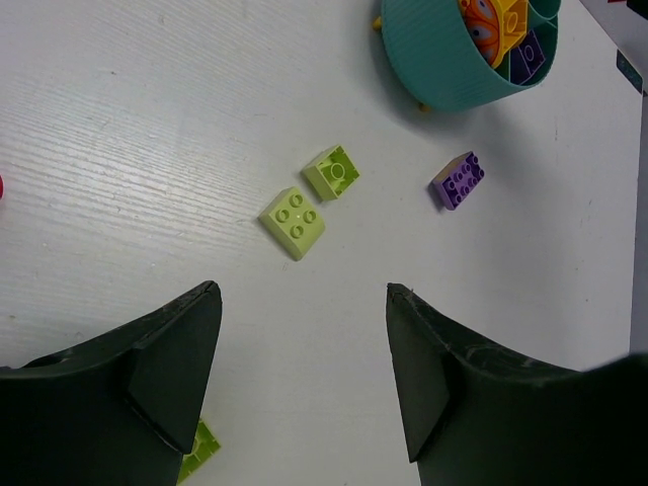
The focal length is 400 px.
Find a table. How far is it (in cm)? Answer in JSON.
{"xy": [122, 122], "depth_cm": 24.9}
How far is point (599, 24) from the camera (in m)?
0.623
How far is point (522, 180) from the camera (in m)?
0.489
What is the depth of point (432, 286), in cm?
39.6
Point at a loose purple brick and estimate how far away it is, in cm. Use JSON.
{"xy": [460, 179], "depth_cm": 39.3}
